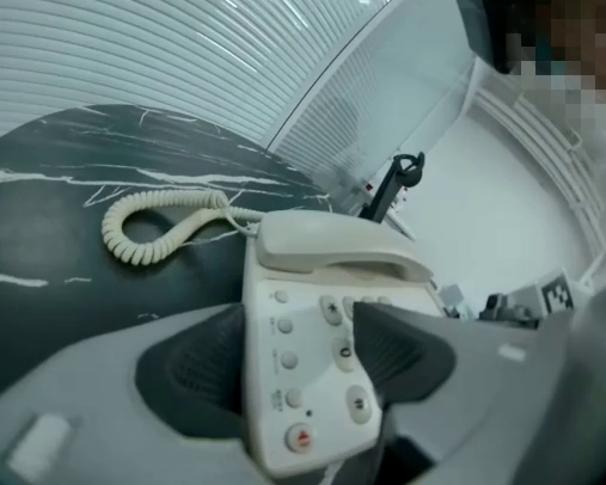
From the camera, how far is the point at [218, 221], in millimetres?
Estimated at 187 mm.

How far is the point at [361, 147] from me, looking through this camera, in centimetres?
Close to 91.3 cm.

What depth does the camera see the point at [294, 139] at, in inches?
24.7 in.

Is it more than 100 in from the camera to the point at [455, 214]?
nope

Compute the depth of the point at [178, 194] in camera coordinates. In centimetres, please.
14.5 cm or so.

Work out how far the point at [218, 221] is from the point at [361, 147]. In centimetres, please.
The distance is about 98.7 cm.

